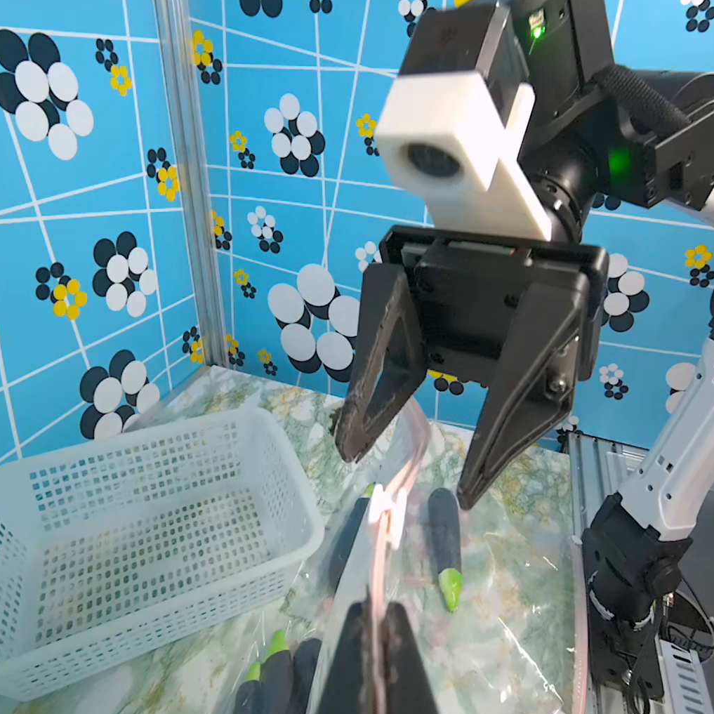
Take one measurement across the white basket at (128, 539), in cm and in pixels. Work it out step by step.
Physical span ~ 25.6 cm
Edges: (63, 450), (145, 651)
Span in pixels = sqrt((145 - 63)**2 + (651 - 450)**2) = 217 px
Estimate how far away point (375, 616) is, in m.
0.09
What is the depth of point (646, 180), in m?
0.25
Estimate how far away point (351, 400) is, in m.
0.19
